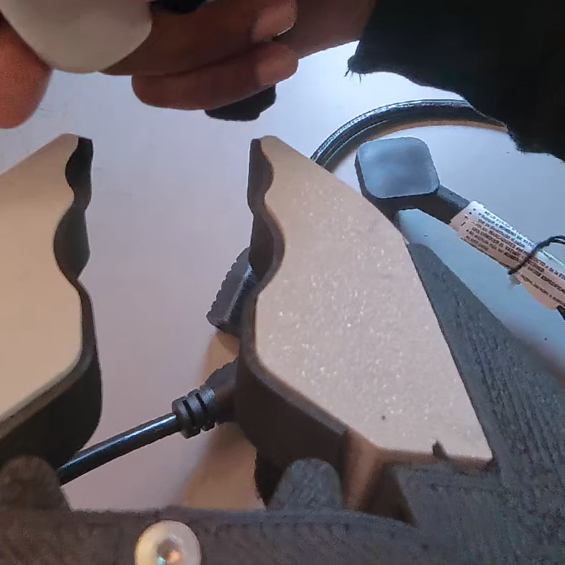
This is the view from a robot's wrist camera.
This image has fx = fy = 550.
which one is more distant the point at 473,185 or the point at 230,410
Answer in a sentence.
Between the point at 473,185 and the point at 230,410, the one lying at greater depth is the point at 473,185.
I'd like the distance from the camera to the point at 293,267. A rough figure will do. Answer in a sentence.
The estimated depth of the point at 293,267 from the camera is 0.09 m.
What depth would a depth sensor at the camera report for the point at 494,438? A rough figure will do. Answer in a sentence.
The distance between the lens and the point at 494,438 is 0.07 m.
how much behind the point at 137,455 is the point at 366,89
A rough figure will do. Answer in a sentence.
The distance from the camera to the point at 366,89 minus the distance to the point at 137,455 comes out to 0.06 m.
